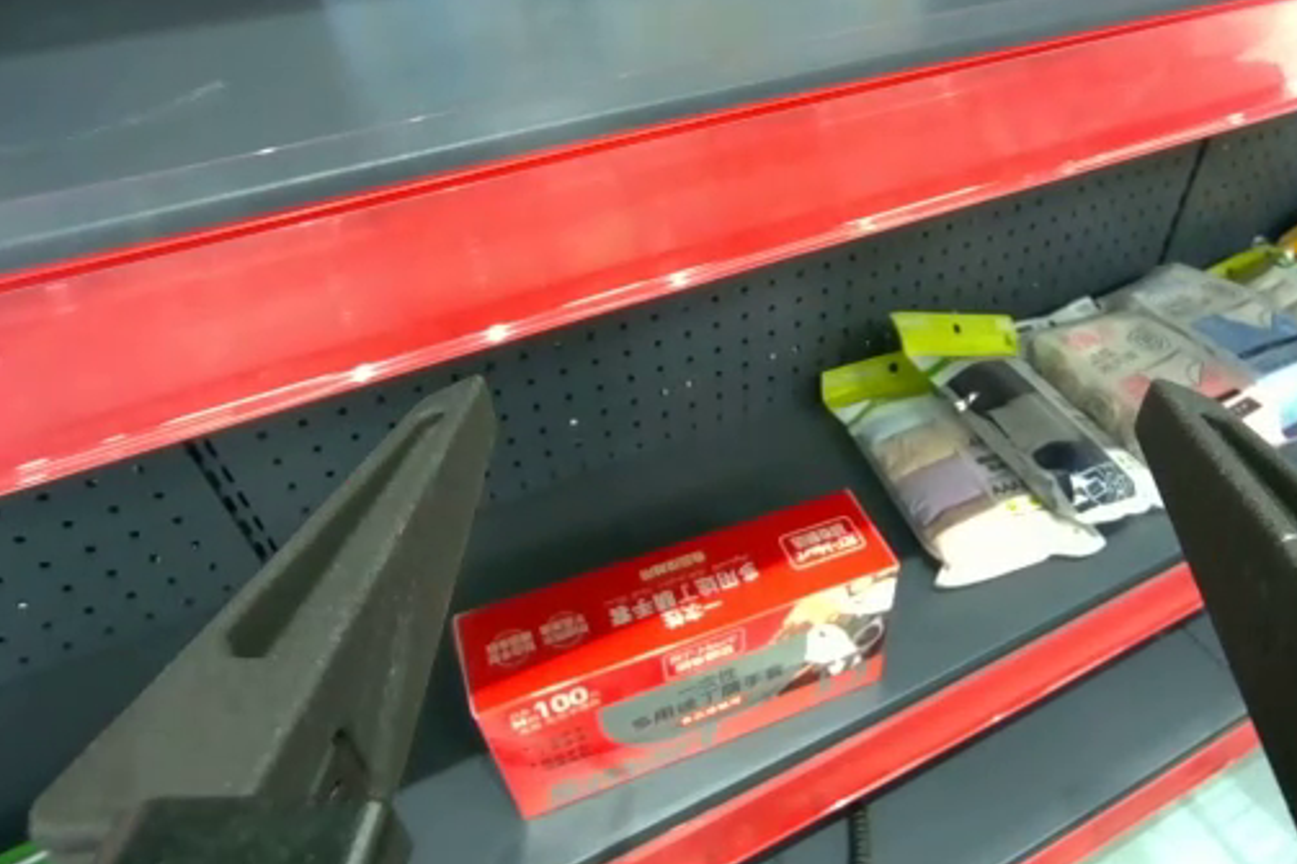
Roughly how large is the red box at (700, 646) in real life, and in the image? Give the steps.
True size ≈ 23.6 cm
Edge pixels: (477, 721), (893, 583)
Size in pixels = sqrt((893 - 477)^2 + (721 - 583)^2) = 438 px
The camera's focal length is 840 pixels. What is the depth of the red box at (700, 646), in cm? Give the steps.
Depth = focal length * true size / size in pixels = 840 * 23.6 / 438 = 45.3 cm
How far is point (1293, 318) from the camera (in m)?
0.768
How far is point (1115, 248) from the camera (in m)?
0.829
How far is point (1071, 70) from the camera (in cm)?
25.2
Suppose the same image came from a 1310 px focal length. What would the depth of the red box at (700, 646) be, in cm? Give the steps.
Depth = focal length * true size / size in pixels = 1310 * 23.6 / 438 = 70.6 cm
